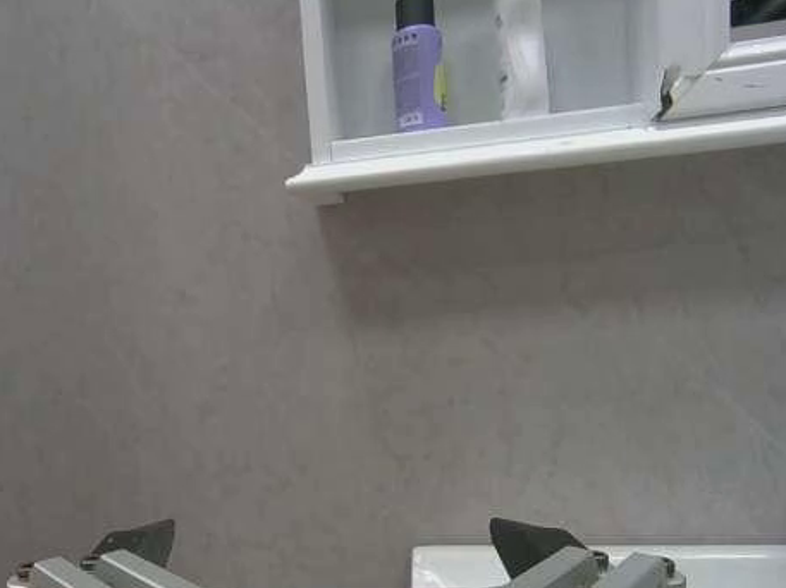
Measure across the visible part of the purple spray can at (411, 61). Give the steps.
Actual size ≈ 4.2 cm
Edge pixels: (392, 63), (440, 60)
Size in pixels = sqrt((440 - 392)^2 + (63 - 60)^2) = 48 px
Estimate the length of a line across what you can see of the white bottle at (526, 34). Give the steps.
Actual size ≈ 3.4 cm
Edge pixels: (500, 37), (542, 33)
Size in pixels = sqrt((542 - 500)^2 + (37 - 33)^2) = 42 px
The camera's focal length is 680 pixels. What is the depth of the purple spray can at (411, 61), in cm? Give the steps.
Depth = focal length * actual size / size in pixels = 680 * 4.2 / 48 = 59.5 cm
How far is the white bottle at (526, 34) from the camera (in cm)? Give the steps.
Depth = focal length * actual size / size in pixels = 680 * 3.4 / 42 = 55.0 cm
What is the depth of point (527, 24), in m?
0.551
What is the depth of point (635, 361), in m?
0.644
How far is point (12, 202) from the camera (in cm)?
75.8
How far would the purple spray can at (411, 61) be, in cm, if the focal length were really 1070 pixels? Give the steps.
Depth = focal length * actual size / size in pixels = 1070 * 4.2 / 48 = 93.6 cm
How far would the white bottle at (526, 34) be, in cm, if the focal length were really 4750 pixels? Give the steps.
Depth = focal length * actual size / size in pixels = 4750 * 3.4 / 42 = 384.5 cm
